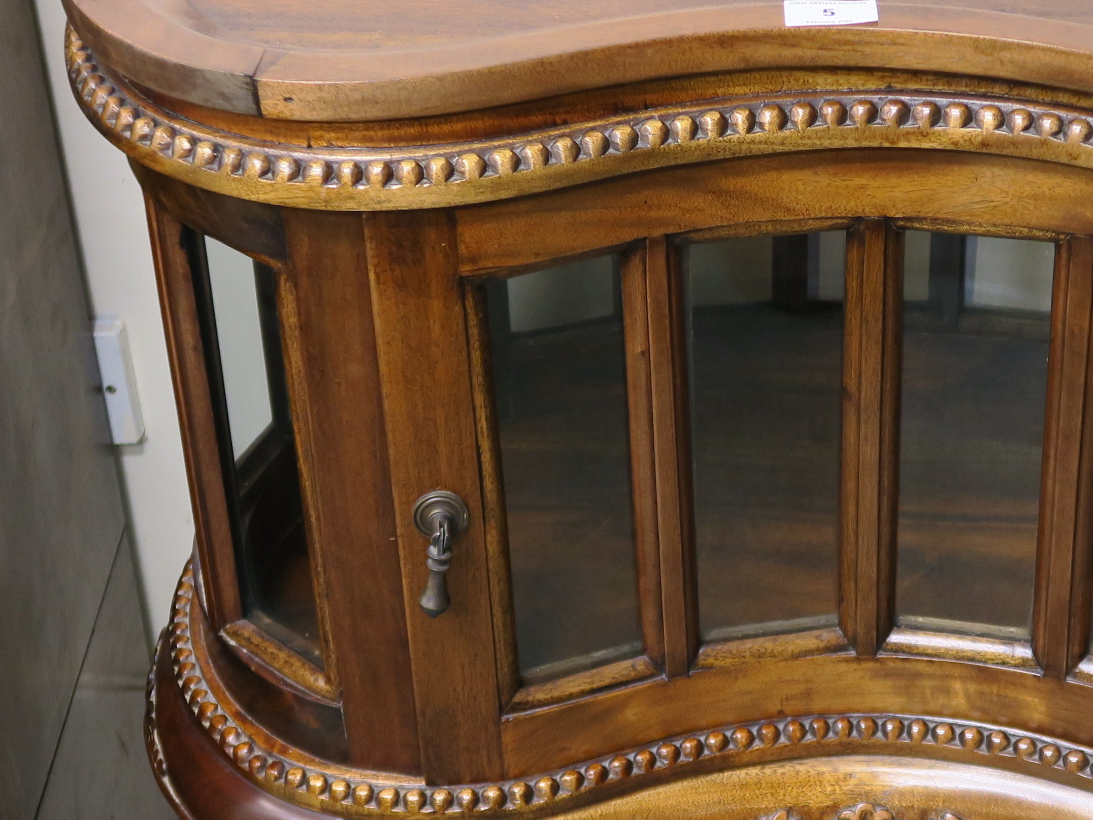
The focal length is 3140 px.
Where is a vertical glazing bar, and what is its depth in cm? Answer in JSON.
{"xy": [1072, 455], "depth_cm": 146.2}
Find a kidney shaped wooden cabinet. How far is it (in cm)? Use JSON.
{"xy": [876, 335], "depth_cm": 144.2}
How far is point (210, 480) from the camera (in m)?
1.526
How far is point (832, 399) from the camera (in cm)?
146.9
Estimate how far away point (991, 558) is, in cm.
152.7
